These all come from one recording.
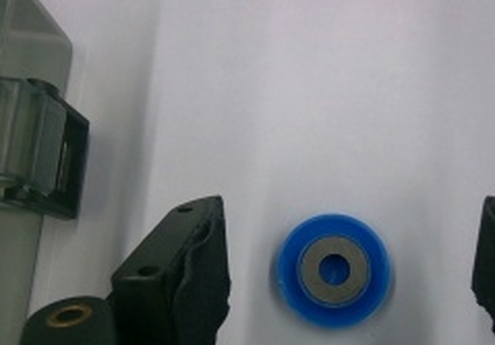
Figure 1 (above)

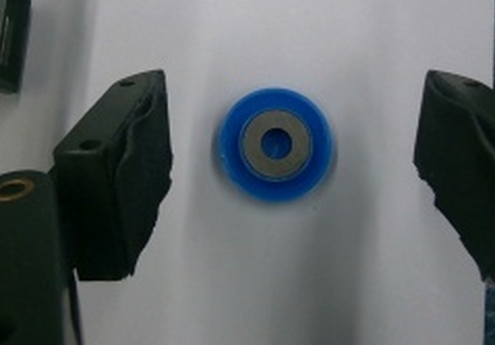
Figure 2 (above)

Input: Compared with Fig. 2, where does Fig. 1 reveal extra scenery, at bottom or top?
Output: top
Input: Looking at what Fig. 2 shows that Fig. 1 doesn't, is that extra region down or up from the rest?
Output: down
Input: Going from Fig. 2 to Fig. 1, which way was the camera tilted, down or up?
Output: up
